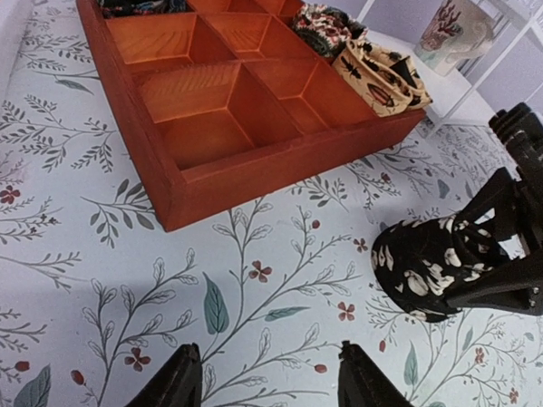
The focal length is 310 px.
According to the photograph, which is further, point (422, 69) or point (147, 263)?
point (422, 69)

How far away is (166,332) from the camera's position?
144 mm

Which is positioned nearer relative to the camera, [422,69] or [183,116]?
[183,116]

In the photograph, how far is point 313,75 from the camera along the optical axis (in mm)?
272

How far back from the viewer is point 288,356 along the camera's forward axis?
0.522ft

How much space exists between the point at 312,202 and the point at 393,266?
0.245 feet

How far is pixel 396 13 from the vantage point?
515 millimetres

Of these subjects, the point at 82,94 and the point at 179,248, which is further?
the point at 82,94

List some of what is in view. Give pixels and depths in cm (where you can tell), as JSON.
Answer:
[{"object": "tray", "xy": [281, 170], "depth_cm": 19.5}, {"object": "rolled black tie", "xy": [426, 266]}]

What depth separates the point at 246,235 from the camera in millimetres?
193

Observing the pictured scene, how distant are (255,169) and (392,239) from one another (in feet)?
0.35

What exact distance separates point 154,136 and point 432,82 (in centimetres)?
42.3

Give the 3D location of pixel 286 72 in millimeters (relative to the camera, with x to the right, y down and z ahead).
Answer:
(13, -113, 249)

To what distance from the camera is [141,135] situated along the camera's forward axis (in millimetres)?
155

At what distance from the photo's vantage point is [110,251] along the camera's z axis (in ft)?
0.51

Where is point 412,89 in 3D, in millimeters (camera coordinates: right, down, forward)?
(130, -105, 253)

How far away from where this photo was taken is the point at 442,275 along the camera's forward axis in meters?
0.17

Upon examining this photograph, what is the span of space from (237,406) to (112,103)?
0.693 ft
